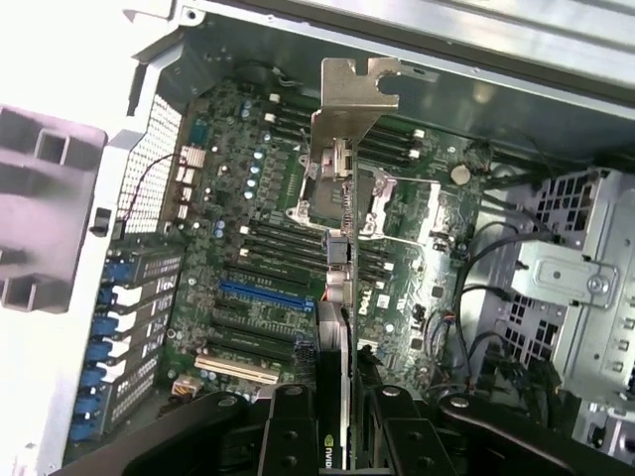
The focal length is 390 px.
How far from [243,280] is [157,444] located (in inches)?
12.82

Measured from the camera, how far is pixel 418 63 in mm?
254

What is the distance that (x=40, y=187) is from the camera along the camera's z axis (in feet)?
1.364

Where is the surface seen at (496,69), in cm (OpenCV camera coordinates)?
(11.7, -11.3, 25.3)

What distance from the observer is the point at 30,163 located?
414 mm

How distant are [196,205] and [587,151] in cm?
37.4

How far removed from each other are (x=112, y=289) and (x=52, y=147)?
189 millimetres

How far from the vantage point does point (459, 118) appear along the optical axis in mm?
354

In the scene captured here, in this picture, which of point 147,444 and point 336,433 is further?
point 336,433

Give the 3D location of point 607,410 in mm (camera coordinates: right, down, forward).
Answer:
(214, 124, 284)

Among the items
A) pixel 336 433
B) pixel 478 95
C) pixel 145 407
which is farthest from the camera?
pixel 145 407

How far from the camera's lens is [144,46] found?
0.253 m

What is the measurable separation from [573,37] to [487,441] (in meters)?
0.481

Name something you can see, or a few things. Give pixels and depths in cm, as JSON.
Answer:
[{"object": "motherboard", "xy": [248, 197], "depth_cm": 39.3}]

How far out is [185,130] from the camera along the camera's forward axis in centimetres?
37.5

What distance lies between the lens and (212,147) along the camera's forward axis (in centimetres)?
39.9

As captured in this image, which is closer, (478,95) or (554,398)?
(478,95)

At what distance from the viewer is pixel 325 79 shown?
0.385 feet
